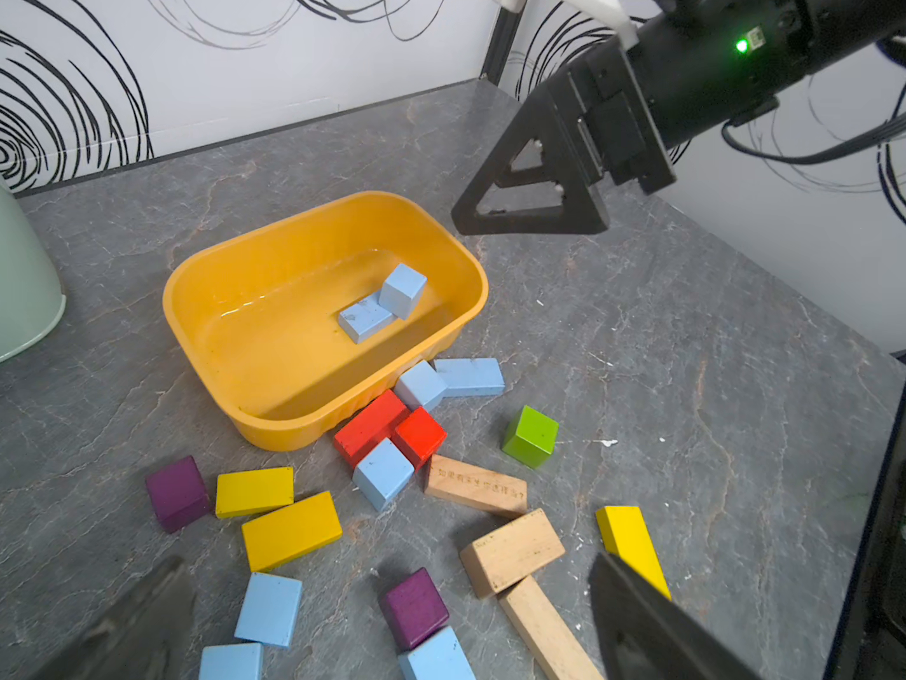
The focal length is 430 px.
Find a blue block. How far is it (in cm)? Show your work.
Location: (273, 594)
Edges: (243, 604), (296, 615)
Apparent span = sqrt((296 - 243)**2 + (615 - 604)**2) = 54 px
Actual span ~ 3.0 cm
Distance = focal length * actual span / apparent span = 430 * 3.0 / 54 = 23.9 cm
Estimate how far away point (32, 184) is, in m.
0.46
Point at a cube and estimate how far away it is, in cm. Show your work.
Location: (175, 485)
Edges: (165, 466), (190, 522)
Apparent span = sqrt((190 - 165)**2 + (522 - 466)**2) = 61 px
Actual span ~ 3.7 cm
Distance = focal length * actual span / apparent span = 430 * 3.7 / 61 = 26.1 cm
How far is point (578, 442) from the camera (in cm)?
37.1
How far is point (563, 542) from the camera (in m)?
0.32
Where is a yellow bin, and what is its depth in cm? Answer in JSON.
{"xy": [260, 294], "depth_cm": 39.2}
